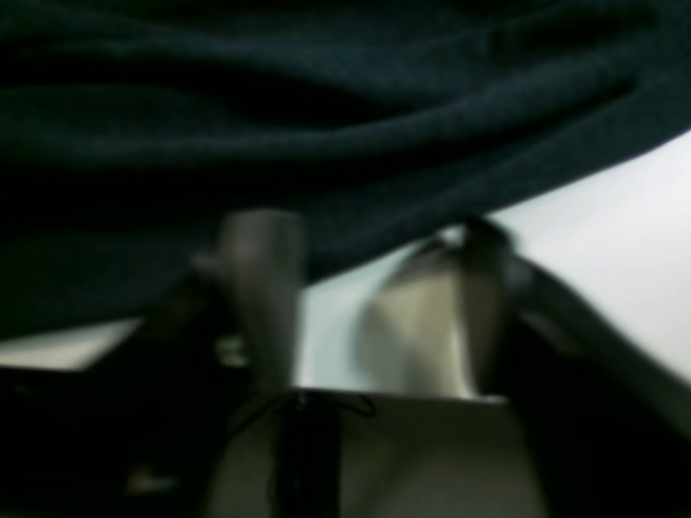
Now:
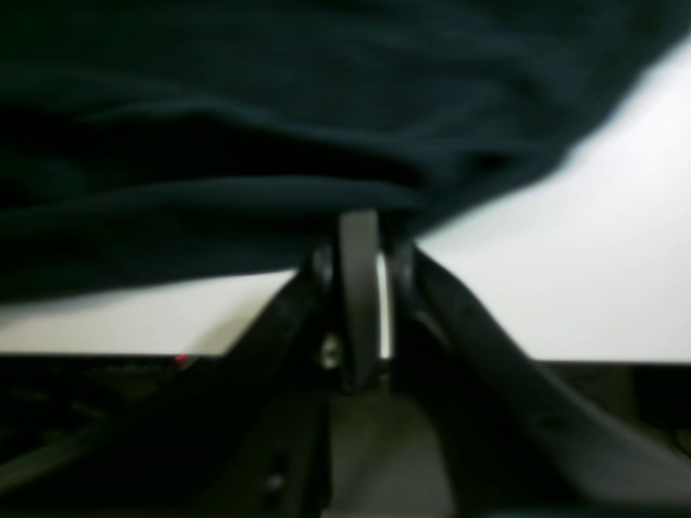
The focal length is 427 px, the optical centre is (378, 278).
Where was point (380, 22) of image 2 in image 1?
out of view
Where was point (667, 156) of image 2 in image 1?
out of view
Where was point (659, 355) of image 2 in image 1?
out of view
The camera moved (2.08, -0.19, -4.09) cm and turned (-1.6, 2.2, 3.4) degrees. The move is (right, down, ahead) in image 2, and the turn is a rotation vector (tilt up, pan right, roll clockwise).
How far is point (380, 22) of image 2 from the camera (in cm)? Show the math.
Match in image 1: out of view, so can't triangulate
Estimated depth ≈ 15.0 cm
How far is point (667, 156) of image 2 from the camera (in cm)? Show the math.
Match in image 1: out of view, so can't triangulate
Estimated depth ≈ 16.6 cm
